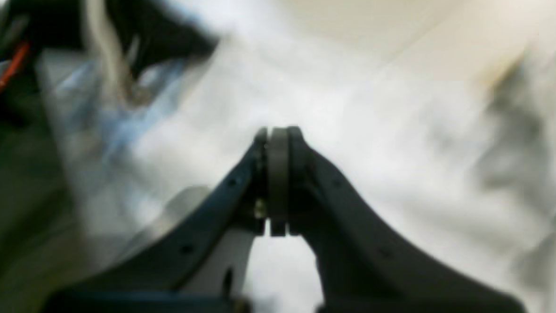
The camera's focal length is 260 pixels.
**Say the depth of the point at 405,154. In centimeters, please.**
22.0 centimetres

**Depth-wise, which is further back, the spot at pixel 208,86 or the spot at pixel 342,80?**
the spot at pixel 208,86

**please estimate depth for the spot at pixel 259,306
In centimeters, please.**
20.5 centimetres

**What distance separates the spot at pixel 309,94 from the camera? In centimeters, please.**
26.4 centimetres

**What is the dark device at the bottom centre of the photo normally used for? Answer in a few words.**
Gripping and picking up objects

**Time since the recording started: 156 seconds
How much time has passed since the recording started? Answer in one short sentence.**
156 seconds have passed since the recording started.

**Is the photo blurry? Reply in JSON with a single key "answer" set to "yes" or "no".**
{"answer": "yes"}

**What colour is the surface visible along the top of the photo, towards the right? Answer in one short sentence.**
The surface there is a pale beige colour.

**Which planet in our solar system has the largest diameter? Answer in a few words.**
Jupiter

